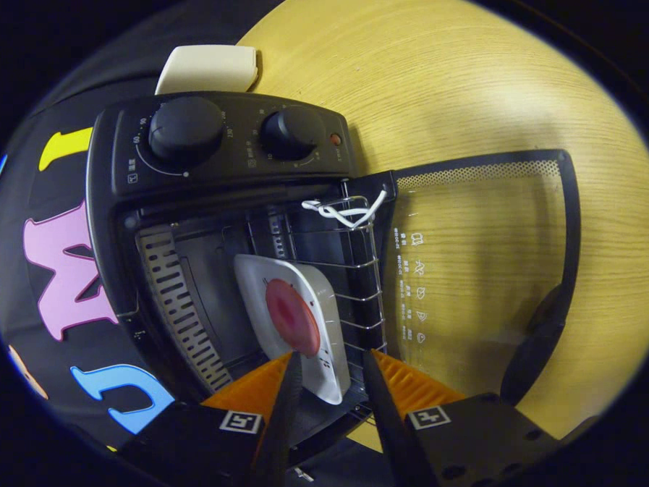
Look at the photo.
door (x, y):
(x=485, y=270)
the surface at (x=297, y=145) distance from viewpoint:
12.0 centimeters
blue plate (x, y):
no blue plate visible
